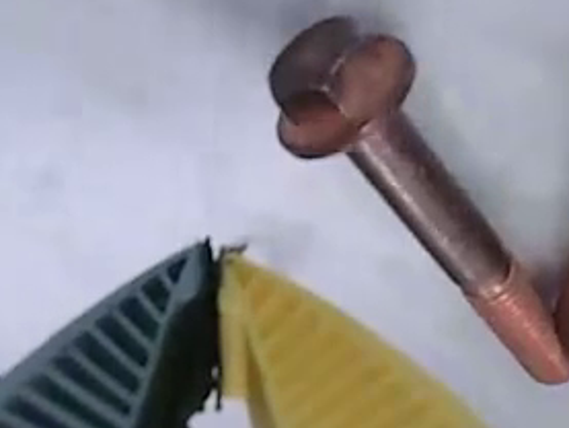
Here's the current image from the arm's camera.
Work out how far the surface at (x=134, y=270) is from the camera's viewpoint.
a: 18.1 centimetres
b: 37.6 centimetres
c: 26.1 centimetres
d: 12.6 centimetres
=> a: 18.1 centimetres
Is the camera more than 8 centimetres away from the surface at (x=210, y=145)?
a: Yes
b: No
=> a: Yes
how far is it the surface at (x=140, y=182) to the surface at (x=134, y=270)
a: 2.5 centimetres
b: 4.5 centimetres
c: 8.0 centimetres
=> a: 2.5 centimetres
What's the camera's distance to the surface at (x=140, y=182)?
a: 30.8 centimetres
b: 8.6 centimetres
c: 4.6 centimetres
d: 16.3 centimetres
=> d: 16.3 centimetres
